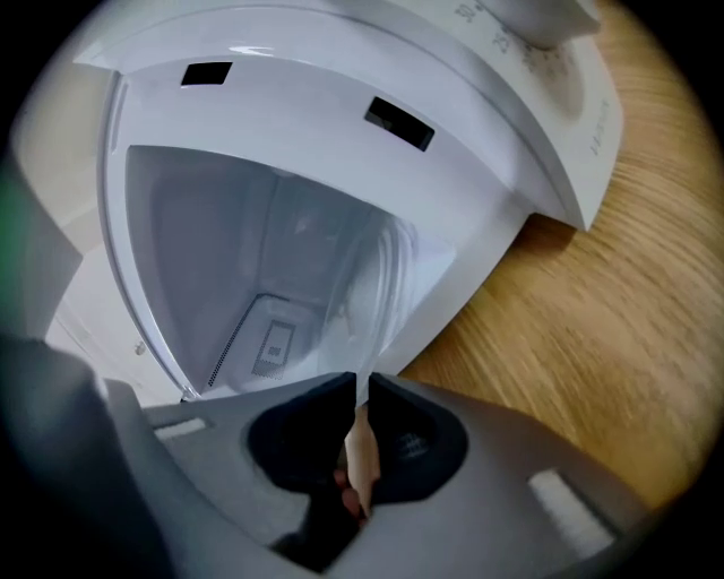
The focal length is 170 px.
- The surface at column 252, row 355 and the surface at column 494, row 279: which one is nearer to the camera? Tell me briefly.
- The surface at column 494, row 279 is closer to the camera.
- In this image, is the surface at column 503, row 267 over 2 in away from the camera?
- Yes.
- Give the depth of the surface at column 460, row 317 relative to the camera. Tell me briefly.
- Looks like 4.7 in.
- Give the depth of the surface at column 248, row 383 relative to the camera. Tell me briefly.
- Approximately 9.1 in.
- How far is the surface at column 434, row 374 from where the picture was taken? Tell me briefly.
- The camera is 4.8 in from the surface at column 434, row 374.
